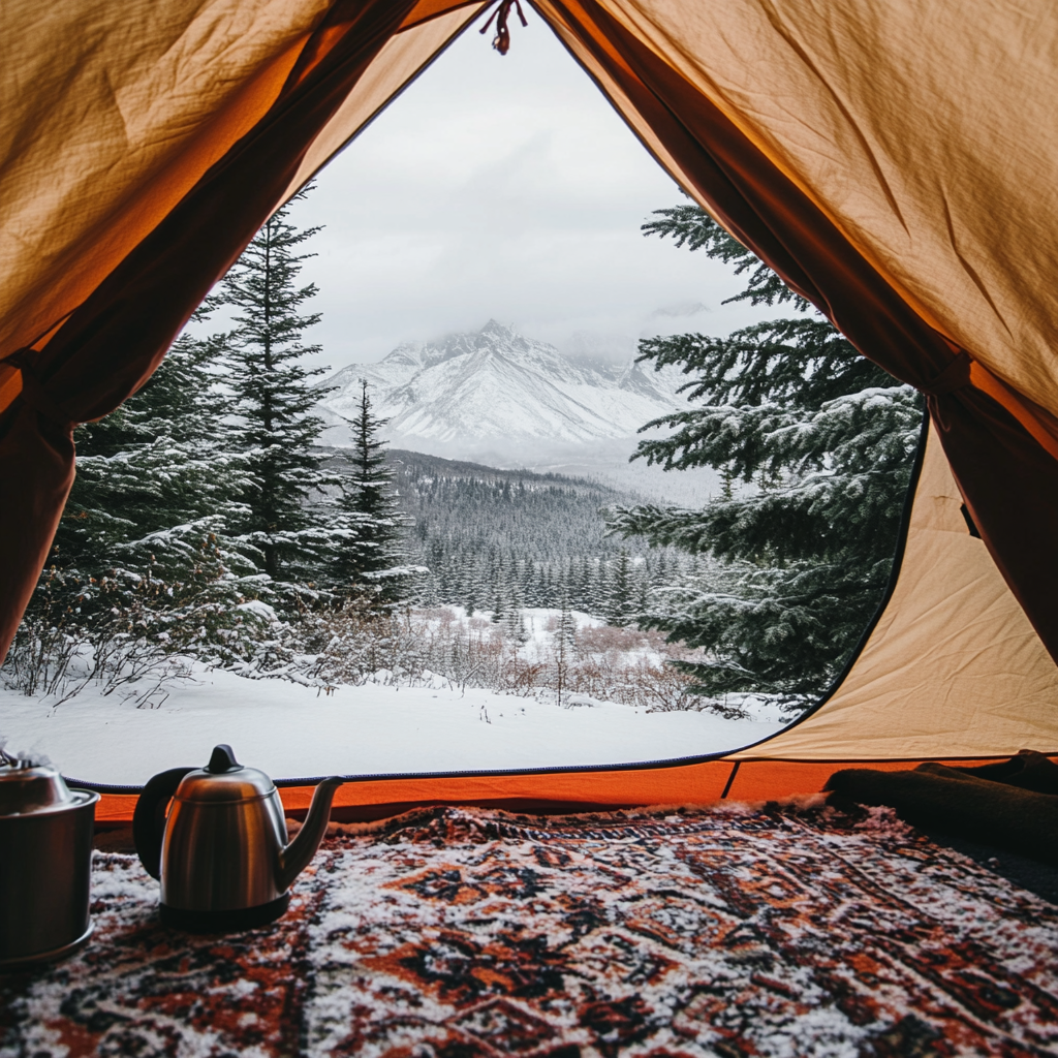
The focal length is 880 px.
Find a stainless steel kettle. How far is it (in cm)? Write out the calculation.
Location: (223, 842)
Opposite edges: (136, 844), (318, 842)
Span in the image = sqrt((318 - 136)**2 + (844 - 842)**2) = 182 px
Physical span ~ 19.2 cm
Distance from the camera = focal length * physical span / span in the image = 880 * 19.2 / 182 = 92.8 cm
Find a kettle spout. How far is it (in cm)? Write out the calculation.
Location: (307, 835)
Opposite edges: (279, 891), (336, 777)
Span in the image = sqrt((336 - 279)**2 + (891 - 777)**2) = 127 px
Physical span ~ 13.7 cm
Distance from the camera = focal length * physical span / span in the image = 880 * 13.7 / 127 = 94.9 cm
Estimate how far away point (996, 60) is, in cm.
104.5
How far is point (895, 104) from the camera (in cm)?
112.3
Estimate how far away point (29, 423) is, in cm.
107.5
